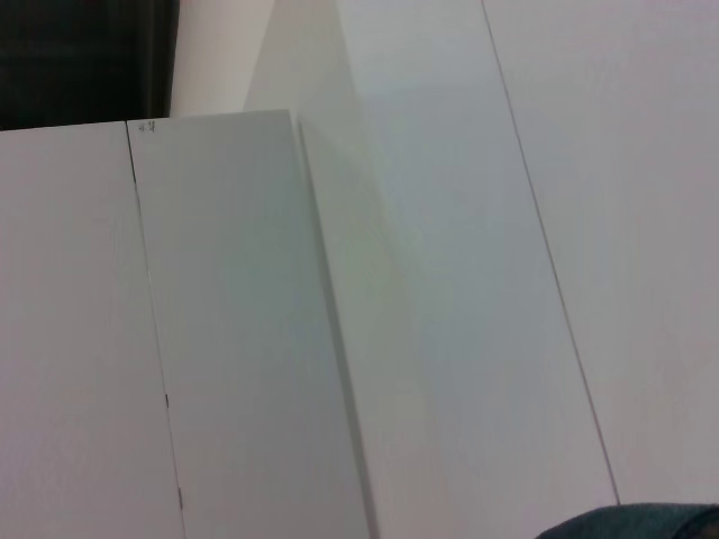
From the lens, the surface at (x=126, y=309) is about 1.47 metres away.
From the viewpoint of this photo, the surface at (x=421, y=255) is 0.99 metres away.
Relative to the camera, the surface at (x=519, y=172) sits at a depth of 0.75 metres.
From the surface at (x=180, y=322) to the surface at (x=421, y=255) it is 0.71 metres.
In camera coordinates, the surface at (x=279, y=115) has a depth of 1.63 metres.
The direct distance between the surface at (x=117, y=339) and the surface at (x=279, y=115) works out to 0.64 metres.
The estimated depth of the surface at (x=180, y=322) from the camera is 1.49 metres.
